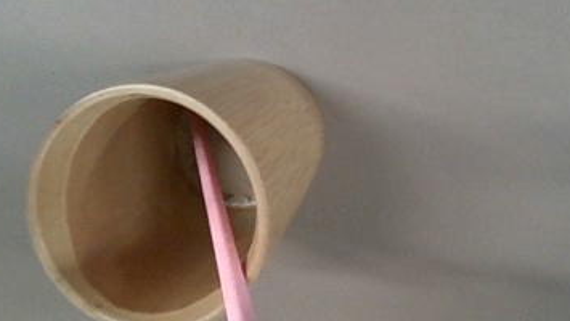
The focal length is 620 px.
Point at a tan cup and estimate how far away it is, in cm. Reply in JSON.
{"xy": [116, 206], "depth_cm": 24.7}
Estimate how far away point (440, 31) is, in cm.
28.8
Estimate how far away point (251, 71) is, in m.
0.263
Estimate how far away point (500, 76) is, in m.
0.289
